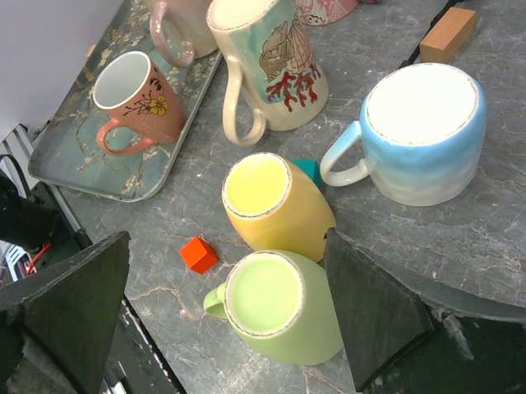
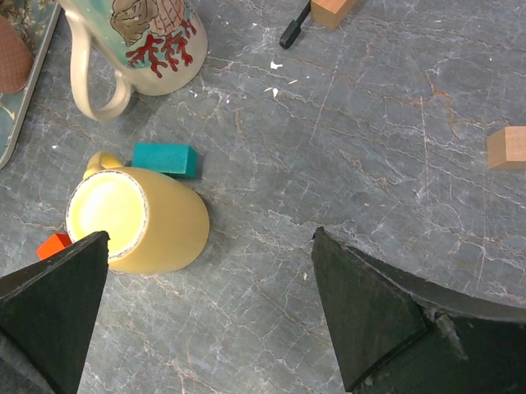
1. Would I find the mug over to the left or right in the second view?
left
